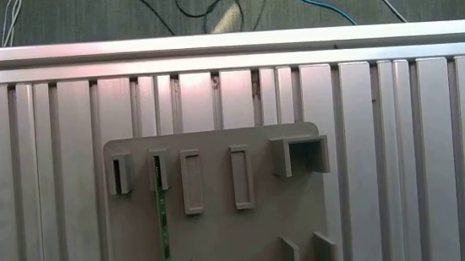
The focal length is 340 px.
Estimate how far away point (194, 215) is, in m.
0.319
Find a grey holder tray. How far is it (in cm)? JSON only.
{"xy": [243, 187], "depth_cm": 31.1}
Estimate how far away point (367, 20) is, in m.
1.191
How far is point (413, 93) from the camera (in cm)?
33.5
